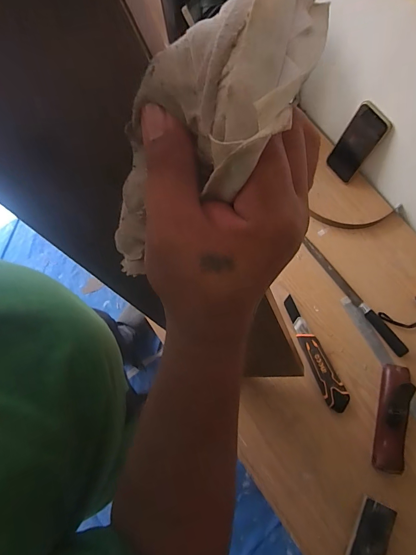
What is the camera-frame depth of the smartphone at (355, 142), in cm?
77.5
